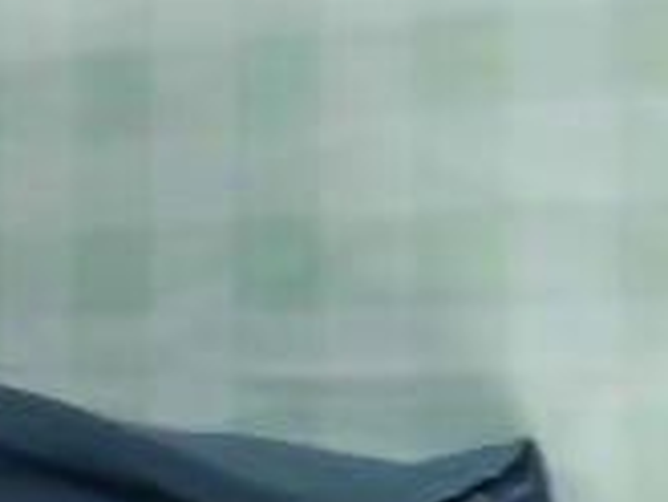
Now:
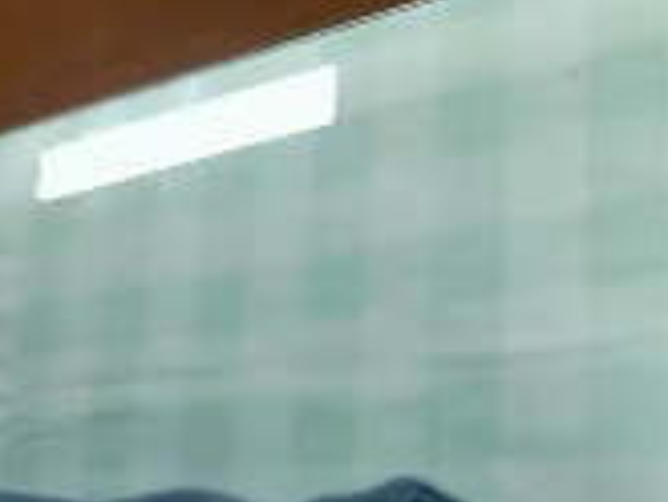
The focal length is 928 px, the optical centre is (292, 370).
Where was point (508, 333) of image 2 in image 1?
[328, 343]
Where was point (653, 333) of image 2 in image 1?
[485, 356]
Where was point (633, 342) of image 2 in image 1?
[464, 363]
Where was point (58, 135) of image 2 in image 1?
out of view
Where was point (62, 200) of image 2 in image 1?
out of view
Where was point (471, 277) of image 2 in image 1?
[286, 273]
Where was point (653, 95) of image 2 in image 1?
[491, 83]
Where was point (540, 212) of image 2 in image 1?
[365, 205]
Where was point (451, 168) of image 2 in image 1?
[262, 138]
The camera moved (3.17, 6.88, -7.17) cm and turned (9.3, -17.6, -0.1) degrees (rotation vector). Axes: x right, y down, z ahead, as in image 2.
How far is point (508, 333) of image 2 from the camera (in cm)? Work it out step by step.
In image 1: (328, 343)
Lens distortion: small
Without the rotation = (328, 343) rotated by (-9.3, 17.6, 0.1) degrees = (629, 499)
Disparity in y = 499 − 333 = 166 px
Pixels from centre = 499 − 370 = 129 px
Depth = (focal length × move down − pixels from centre × move ahead) ÷ disparity = (928 × 6.88 − 129 × (-7.17)) ÷ 166 = (6384.64 − (-924.93)) ÷ 166 = 7309.57 ÷ 166 = 44.0 cm
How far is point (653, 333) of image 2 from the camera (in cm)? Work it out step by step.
In image 1: (485, 356)
Lens distortion: small
Without the rotation = (485, 356) rotated by (-9.3, 17.6, 0.1) degrees = (819, 517)
Disparity in y = 517 − 333 = 184 px
Pixels from centre = 517 − 370 = 147 px
Depth = (focal length × move down − pixels from centre × move ahead) ÷ disparity = (928 × 6.88 − 147 × (-7.17)) ÷ 184 = (6384.64 − (-1053.99)) ÷ 184 = 7438.63 ÷ 184 = 40.4 cm
